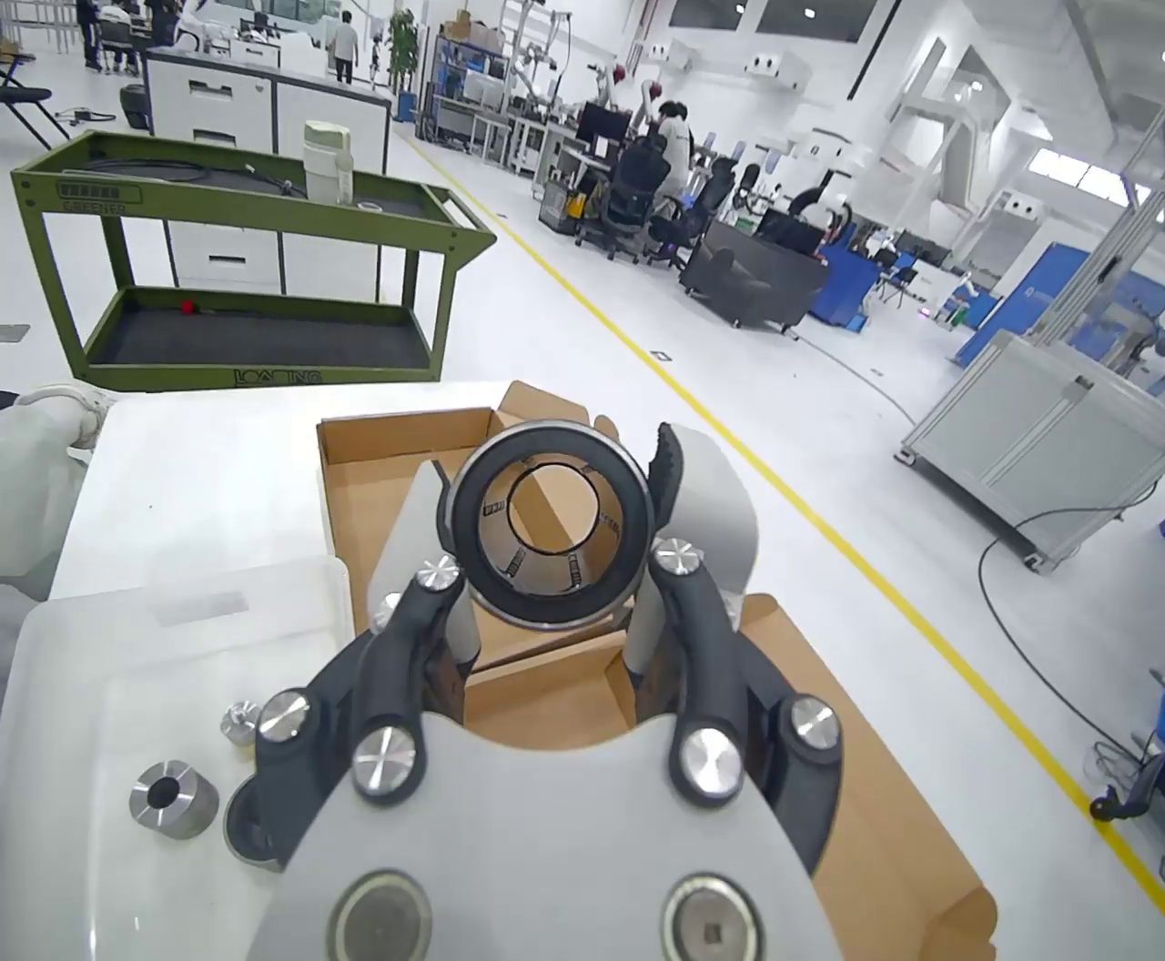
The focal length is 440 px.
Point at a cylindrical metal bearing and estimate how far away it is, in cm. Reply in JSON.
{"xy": [171, 799], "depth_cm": 24.9}
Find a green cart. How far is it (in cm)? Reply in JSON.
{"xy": [159, 338], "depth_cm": 88.4}
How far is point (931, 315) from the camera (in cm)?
599.8
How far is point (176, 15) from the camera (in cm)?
342.6
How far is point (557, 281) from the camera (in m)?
3.10
